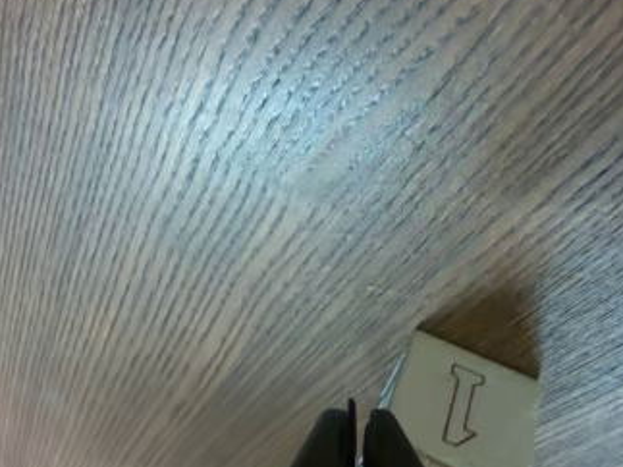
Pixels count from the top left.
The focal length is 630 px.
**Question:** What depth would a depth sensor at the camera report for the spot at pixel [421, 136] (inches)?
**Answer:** Depth: 4.3 inches.

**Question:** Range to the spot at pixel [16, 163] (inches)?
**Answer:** It's about 6.2 inches away.

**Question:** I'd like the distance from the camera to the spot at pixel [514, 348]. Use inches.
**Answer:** That's 5.2 inches.

